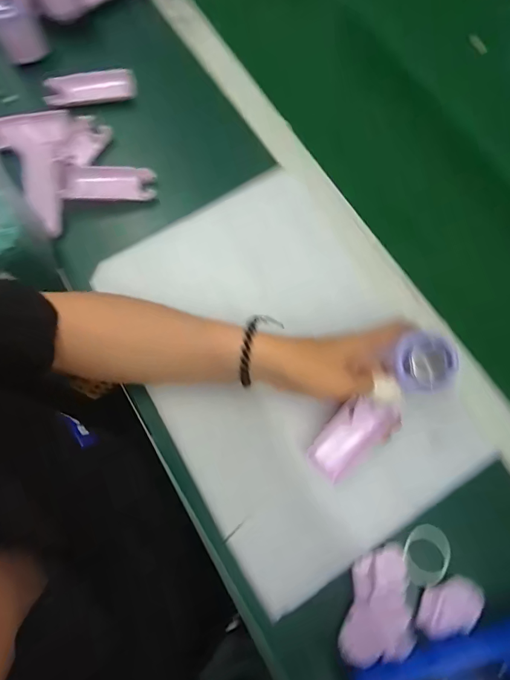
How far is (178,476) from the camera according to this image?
1.246 feet

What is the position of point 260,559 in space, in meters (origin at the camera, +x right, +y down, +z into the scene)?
(0.005, 0.208, 0.351)

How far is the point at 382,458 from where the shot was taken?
14.65 inches

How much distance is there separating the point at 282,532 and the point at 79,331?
26.8cm

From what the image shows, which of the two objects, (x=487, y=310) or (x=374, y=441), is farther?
(x=487, y=310)

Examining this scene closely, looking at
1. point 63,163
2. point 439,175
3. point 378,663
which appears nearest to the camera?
point 378,663

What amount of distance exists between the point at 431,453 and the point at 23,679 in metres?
0.395

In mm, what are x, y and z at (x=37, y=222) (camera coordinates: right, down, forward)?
(-251, -135, 428)

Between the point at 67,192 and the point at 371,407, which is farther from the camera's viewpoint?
the point at 67,192

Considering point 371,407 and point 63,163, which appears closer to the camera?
point 371,407

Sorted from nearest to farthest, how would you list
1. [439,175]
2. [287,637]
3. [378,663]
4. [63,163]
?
1. [378,663]
2. [287,637]
3. [63,163]
4. [439,175]

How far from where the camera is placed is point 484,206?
0.631 meters

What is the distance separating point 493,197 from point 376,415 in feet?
1.615

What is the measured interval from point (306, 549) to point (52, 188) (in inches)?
19.02

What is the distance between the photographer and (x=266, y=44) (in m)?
1.222

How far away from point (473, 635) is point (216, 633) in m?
0.313

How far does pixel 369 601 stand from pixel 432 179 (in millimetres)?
631

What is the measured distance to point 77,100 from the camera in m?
0.493

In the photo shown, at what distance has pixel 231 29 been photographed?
3.972 ft

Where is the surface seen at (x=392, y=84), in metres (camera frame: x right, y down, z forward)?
(0.228, -0.424, 0.616)

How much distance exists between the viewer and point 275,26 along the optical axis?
1172 millimetres

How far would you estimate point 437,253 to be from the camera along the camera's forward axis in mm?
683

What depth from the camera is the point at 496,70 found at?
542 mm
